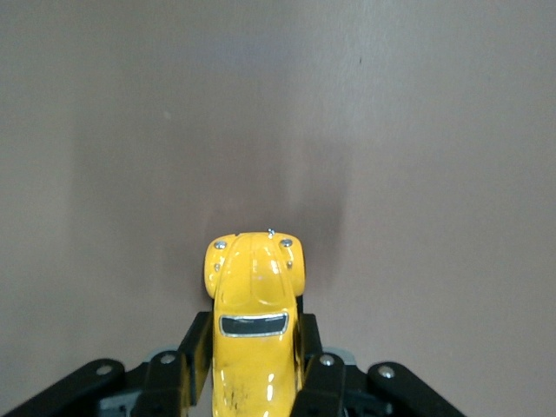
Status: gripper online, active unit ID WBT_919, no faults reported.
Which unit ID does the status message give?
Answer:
WBT_919
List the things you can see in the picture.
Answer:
toy car, black gripper fingers, screws, plain grey-brown surface
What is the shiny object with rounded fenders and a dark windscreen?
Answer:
a toy car
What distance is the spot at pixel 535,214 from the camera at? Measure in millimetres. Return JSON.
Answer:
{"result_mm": 176}
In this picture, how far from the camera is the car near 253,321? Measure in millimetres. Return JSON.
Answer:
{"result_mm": 138}
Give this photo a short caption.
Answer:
Gripper holding a yellow toy car
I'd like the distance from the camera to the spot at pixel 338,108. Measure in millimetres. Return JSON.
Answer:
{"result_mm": 171}
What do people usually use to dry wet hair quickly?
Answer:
a hair dryer
